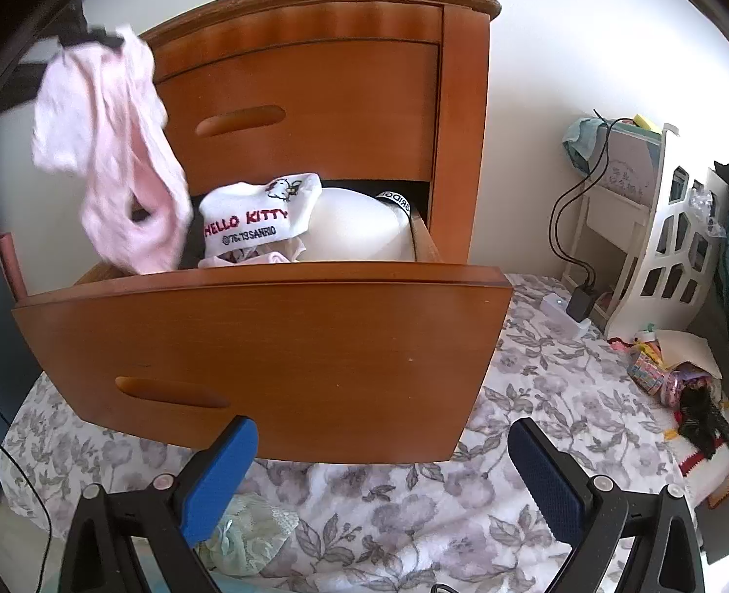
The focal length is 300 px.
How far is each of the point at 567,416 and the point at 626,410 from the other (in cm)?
13.5

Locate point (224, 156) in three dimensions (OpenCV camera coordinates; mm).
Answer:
(-142, -145, 260)

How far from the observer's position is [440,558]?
7.78 inches

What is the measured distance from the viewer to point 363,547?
0.215 m

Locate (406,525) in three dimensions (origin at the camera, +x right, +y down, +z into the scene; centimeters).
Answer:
(4.0, 22.6, 23.4)

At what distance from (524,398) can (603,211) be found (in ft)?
1.648

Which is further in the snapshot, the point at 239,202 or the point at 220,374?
the point at 239,202

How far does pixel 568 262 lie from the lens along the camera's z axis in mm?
675

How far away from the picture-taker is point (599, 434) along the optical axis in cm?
29.4

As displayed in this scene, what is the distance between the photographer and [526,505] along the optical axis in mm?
235

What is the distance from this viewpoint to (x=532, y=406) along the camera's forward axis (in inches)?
13.92

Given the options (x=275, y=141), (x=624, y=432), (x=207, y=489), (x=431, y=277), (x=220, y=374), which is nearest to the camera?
(x=207, y=489)

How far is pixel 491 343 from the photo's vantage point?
0.127 metres

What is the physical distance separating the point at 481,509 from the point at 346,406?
229mm

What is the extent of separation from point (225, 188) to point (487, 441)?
0.393 metres

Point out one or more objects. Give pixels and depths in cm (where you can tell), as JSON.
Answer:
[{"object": "drawer", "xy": [277, 357], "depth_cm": 13.3}, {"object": "pink underwear", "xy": [116, 166]}]

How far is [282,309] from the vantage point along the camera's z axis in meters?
0.119

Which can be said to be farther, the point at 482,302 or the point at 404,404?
the point at 404,404
